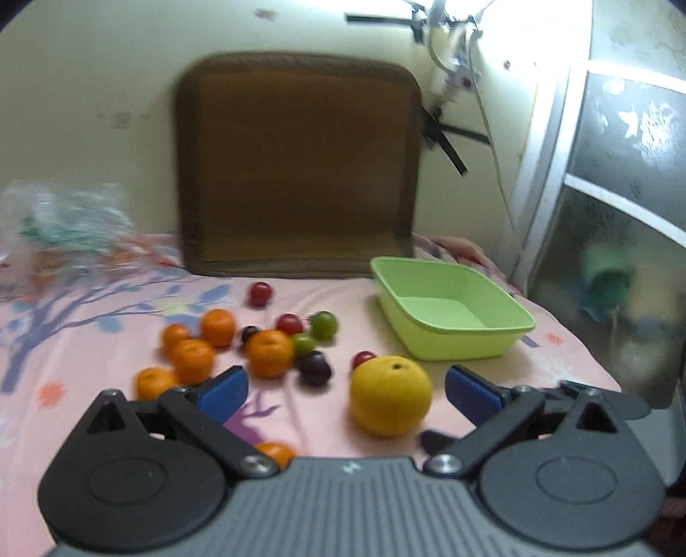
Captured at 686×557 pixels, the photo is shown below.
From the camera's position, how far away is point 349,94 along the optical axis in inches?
16.25

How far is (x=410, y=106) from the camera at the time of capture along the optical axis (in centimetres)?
44.9

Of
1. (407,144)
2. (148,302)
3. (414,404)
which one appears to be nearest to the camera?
(414,404)

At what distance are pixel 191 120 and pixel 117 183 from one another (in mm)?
150

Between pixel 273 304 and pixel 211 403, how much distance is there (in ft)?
0.884

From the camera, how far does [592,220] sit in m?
0.492

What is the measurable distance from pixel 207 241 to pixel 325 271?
0.193 meters

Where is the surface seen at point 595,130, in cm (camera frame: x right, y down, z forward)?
(49.8, -33.4, 44.1)

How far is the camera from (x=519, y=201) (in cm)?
61.3

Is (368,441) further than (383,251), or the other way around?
(383,251)

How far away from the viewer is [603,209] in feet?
1.522

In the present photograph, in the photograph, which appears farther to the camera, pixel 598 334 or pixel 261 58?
pixel 598 334

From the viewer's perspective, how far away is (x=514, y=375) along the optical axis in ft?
1.061

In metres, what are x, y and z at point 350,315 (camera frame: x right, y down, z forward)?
(0.000, 0.026, 0.380)

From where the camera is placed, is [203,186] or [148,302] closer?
[148,302]

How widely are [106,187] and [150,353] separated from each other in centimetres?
29.4

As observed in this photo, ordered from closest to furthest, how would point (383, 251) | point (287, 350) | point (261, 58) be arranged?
point (287, 350)
point (261, 58)
point (383, 251)

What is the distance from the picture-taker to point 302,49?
36.9 centimetres

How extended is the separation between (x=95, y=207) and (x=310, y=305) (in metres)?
0.339

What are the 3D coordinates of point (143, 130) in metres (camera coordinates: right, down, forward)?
(-0.305, -0.242, 0.351)

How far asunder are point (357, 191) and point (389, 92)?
17.4 centimetres

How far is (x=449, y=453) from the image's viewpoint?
0.207ft

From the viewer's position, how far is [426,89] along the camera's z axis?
0.452 m
